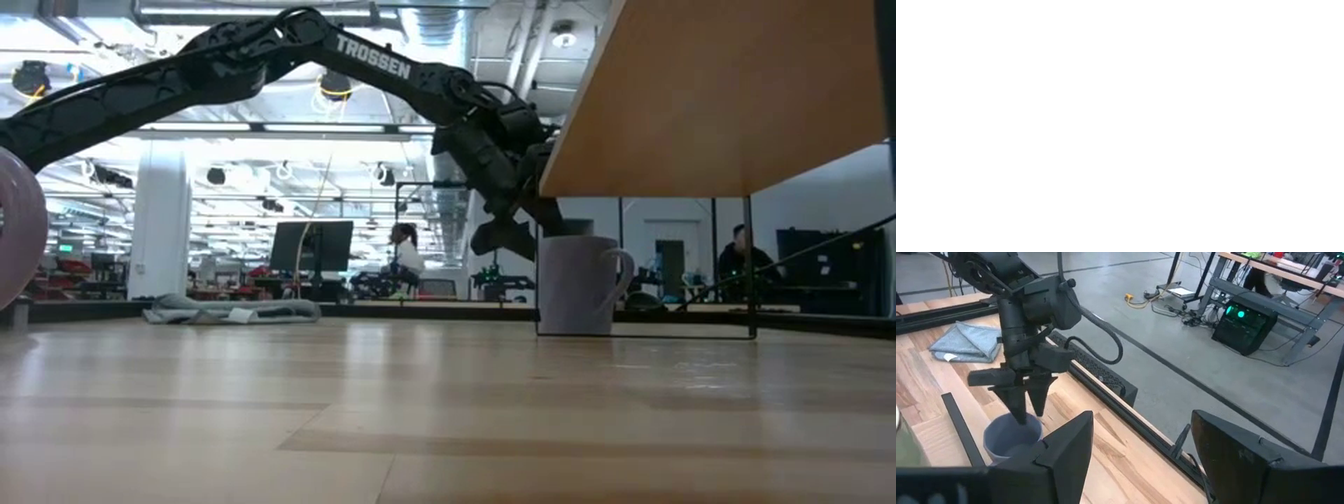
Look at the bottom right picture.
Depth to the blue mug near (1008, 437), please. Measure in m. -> 0.40 meters
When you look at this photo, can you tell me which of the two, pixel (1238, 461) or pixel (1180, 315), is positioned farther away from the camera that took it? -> pixel (1180, 315)
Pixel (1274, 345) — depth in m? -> 2.66 meters
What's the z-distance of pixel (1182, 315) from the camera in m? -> 2.94 meters
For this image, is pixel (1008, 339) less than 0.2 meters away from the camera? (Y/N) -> N
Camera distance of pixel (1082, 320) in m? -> 2.48 meters
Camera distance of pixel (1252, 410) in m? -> 1.87 meters
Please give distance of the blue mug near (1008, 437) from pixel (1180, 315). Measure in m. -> 2.88 meters
